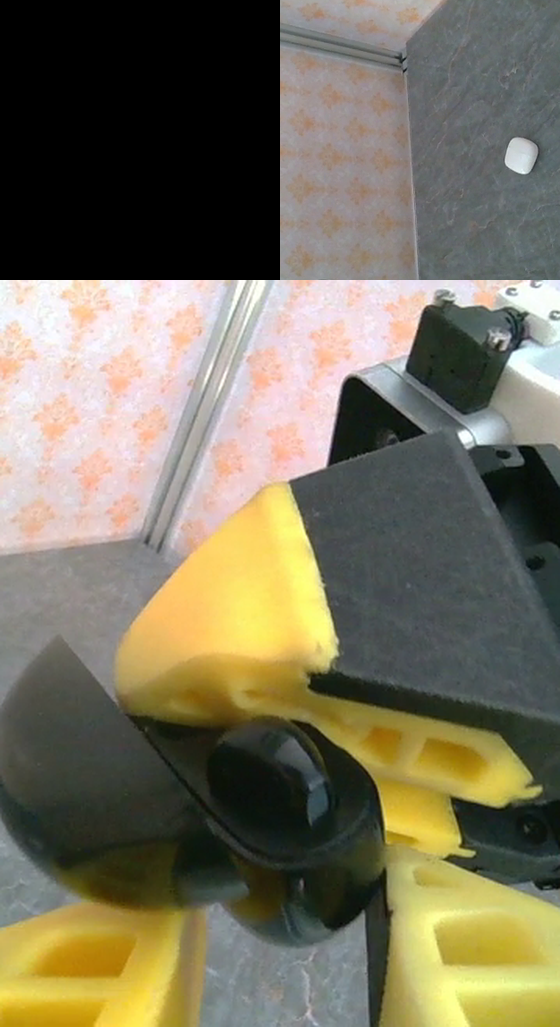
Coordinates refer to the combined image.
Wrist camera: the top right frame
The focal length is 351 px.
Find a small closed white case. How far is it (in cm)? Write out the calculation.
Pixel: (520, 155)
Edge pixels: (515, 172), (527, 138)
Size in pixels = sqrt((527 - 515)**2 + (172 - 138)**2) = 36 px
Actual size ~ 4.7 cm
Depth = focal length * actual size / size in pixels = 351 * 4.7 / 36 = 45.8 cm
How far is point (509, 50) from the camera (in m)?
0.518
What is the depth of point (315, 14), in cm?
72.7
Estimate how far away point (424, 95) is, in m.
0.723
